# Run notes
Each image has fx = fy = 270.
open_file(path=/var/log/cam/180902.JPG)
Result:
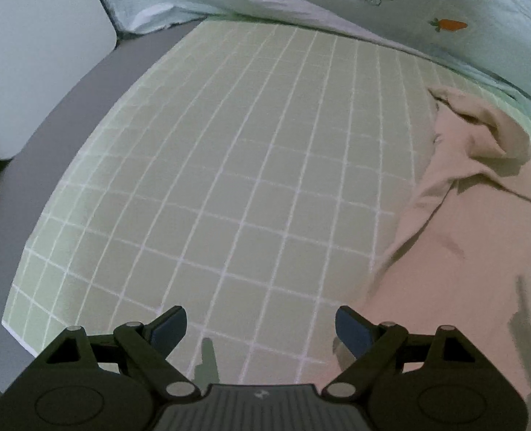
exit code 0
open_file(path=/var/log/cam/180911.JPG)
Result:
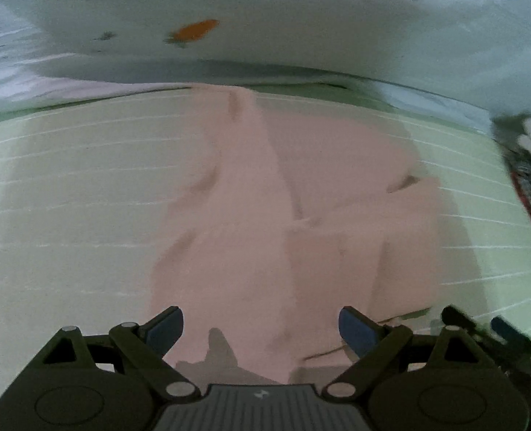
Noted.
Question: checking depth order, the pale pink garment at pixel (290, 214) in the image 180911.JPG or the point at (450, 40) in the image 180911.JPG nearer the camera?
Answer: pale pink garment at pixel (290, 214) in the image 180911.JPG

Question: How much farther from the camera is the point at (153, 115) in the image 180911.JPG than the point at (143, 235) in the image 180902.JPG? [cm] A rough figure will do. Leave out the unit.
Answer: 6

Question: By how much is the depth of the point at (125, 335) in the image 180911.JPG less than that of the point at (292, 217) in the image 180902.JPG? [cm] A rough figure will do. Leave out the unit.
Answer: 17

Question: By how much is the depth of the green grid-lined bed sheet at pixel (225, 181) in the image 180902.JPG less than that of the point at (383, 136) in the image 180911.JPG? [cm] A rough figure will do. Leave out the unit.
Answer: 8

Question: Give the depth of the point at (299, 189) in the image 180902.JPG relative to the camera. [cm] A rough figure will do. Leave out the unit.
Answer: 26

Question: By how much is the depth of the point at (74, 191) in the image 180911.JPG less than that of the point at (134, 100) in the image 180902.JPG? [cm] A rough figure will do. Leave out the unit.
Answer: 12

